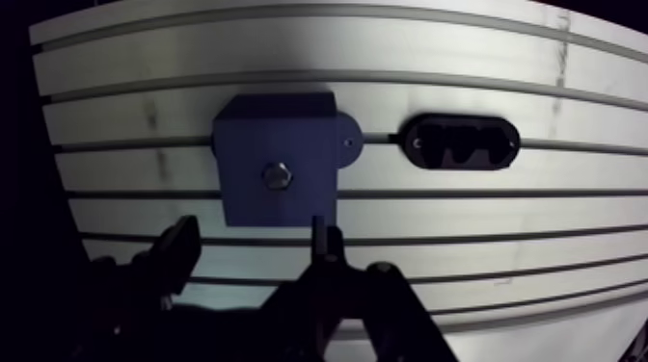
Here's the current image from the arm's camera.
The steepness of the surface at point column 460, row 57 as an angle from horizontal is 0 deg.
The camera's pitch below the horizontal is 64 deg.
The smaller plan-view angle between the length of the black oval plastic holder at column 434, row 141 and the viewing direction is 88 deg.
